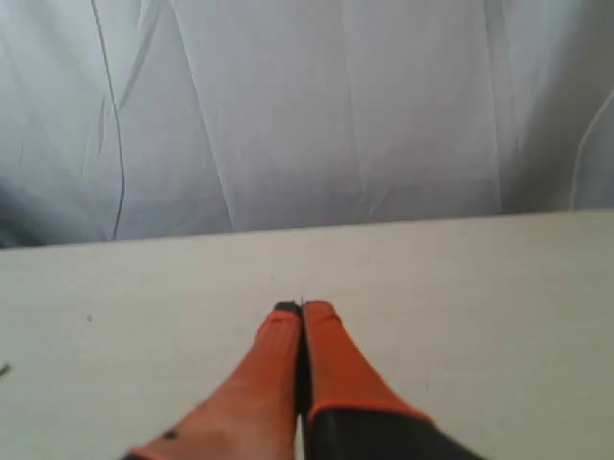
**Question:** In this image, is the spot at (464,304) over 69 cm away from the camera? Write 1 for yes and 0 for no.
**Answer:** 0

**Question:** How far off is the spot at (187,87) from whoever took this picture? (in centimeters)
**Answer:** Approximately 74.0 cm.

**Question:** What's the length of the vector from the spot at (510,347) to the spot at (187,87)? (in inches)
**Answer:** I get 22.6 in.

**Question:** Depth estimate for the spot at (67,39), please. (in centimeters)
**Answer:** 72.3 cm or so.

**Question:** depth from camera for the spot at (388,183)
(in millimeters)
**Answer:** 791 mm, roughly.

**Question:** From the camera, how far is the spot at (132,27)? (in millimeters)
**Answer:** The depth is 705 mm.

